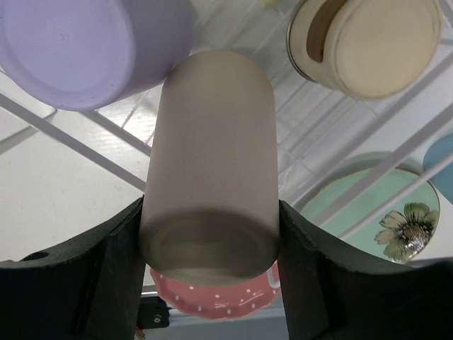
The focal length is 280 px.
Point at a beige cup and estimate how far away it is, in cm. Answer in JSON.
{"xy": [209, 224], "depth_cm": 10.8}
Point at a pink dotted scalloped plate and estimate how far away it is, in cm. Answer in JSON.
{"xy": [235, 301], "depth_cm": 44.2}
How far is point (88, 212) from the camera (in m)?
0.366
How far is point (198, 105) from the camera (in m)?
0.133
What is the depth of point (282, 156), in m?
0.335
